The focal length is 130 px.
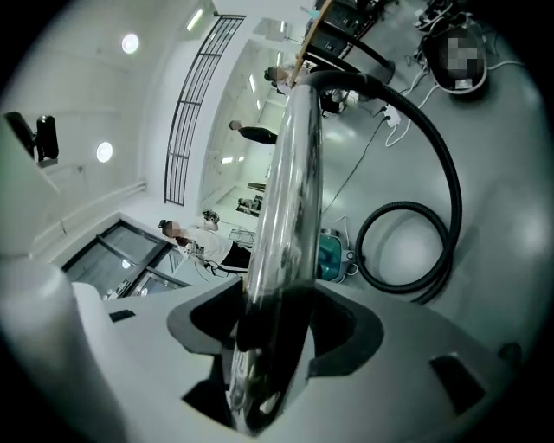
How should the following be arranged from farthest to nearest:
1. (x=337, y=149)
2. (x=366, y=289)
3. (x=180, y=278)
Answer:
(x=180, y=278) → (x=337, y=149) → (x=366, y=289)

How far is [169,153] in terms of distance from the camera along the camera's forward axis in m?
3.042

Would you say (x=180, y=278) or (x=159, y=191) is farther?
(x=159, y=191)

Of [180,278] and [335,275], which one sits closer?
[335,275]

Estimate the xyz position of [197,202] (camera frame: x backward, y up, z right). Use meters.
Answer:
(-3.719, 0.430, -2.365)

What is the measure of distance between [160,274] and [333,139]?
12.643 feet

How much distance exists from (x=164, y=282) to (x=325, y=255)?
10.019 feet

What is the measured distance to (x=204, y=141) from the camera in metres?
2.906

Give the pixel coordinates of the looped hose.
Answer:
(456, 201)

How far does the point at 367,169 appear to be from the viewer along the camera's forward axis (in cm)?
79.9

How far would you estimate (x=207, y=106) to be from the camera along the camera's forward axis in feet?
8.177

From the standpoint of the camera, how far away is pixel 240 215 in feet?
16.244

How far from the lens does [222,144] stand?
3.859 metres

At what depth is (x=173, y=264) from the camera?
101.42 inches

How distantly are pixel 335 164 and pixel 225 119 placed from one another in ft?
12.022

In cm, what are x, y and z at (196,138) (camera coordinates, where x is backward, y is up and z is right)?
(-286.3, 206.1, -206.3)

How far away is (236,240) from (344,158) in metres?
3.139

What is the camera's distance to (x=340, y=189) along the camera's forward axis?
42.65 inches
